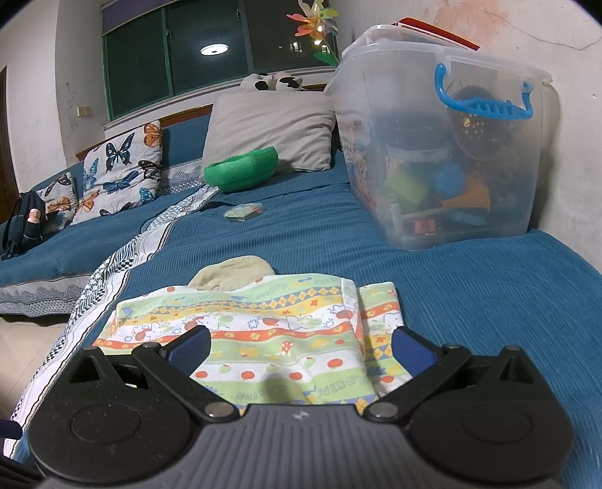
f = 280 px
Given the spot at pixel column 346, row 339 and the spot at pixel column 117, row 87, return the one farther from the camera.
the spot at pixel column 117, row 87

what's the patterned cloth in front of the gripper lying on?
It's lying on a blue ribbed fabric cover.

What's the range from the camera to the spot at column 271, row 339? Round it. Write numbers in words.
twenty-one centimetres

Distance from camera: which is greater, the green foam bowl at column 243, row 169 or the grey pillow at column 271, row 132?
the grey pillow

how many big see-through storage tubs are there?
just one

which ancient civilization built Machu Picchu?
the Inca

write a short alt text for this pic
A black gripper faces a colorful patterned cloth on blue fabric, with cushions and a storage tub behind.

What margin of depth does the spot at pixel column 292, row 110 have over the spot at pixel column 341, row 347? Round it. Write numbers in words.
ninety centimetres

